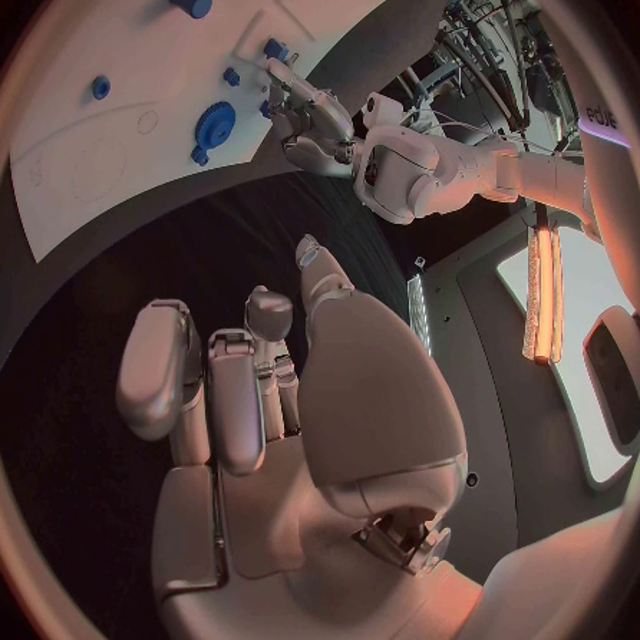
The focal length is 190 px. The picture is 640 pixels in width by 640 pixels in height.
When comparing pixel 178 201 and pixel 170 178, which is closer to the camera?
pixel 170 178

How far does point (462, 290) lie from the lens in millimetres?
1929

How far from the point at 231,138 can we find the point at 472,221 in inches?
126.55

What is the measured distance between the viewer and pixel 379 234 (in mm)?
2593

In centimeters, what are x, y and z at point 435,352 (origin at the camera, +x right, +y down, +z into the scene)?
(117.5, 26.1, 175.9)

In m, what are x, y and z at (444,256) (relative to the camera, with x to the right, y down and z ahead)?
(1.859, -0.765, 2.500)

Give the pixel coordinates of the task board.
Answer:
(137, 114)

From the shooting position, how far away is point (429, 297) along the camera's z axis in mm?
2293

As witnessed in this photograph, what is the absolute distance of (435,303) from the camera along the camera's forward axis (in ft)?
7.06

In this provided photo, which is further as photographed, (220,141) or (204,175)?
(204,175)

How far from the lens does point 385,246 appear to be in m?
2.62

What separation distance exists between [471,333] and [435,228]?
4.713 feet

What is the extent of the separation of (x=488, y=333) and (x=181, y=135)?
2175 millimetres

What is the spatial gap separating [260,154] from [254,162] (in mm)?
22

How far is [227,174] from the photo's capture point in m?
0.33

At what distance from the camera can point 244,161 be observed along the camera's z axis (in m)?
0.33

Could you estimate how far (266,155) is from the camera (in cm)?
38.9
